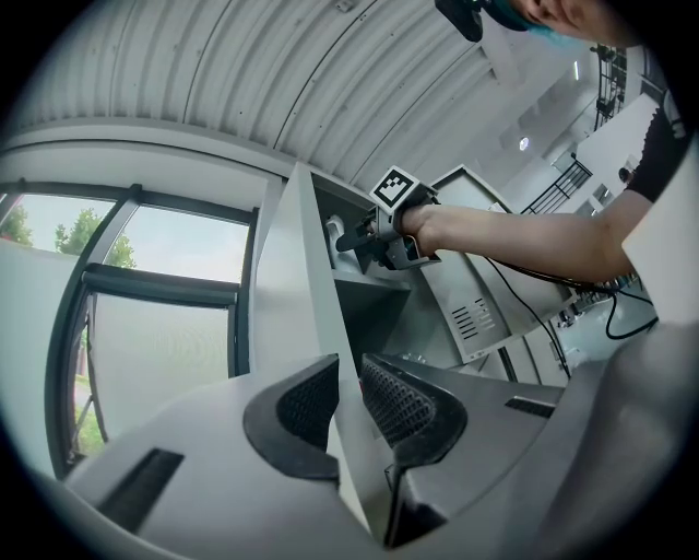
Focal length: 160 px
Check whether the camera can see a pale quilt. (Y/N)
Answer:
N.
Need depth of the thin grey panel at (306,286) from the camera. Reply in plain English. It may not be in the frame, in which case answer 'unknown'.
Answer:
The depth is 15.6 cm.
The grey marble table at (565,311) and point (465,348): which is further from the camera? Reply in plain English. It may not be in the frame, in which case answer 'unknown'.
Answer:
unknown
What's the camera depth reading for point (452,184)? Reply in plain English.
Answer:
About 37.8 cm from the camera.
